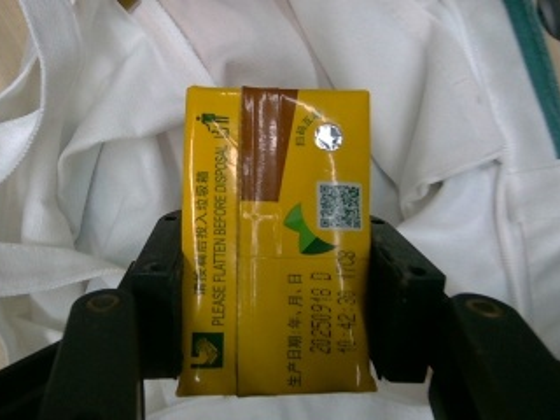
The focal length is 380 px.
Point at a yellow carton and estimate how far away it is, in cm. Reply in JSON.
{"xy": [275, 217], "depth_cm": 8.1}
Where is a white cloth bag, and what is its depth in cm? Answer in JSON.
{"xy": [63, 160], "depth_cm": 16.5}
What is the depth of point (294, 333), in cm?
7.9
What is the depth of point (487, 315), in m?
0.063
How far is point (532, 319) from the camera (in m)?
0.177
